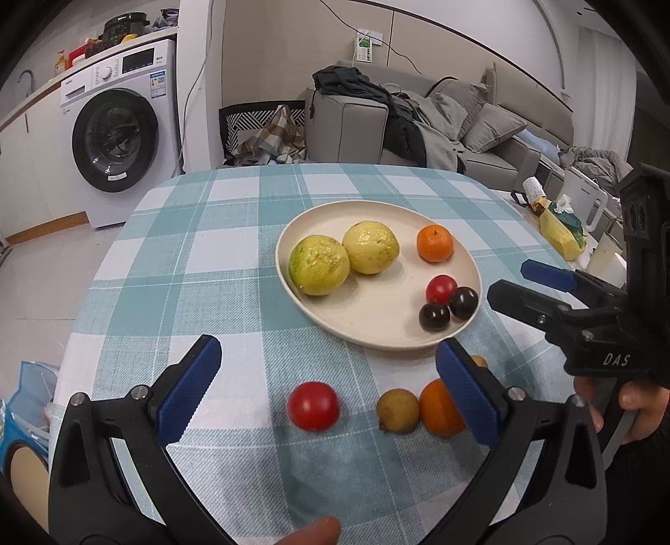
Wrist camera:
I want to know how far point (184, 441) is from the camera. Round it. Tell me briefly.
Close to 12 centimeters.
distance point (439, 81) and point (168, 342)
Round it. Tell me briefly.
Estimated: 179 centimeters.
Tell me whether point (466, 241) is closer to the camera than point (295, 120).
yep
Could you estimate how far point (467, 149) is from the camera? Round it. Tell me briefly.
That's 114 centimeters.
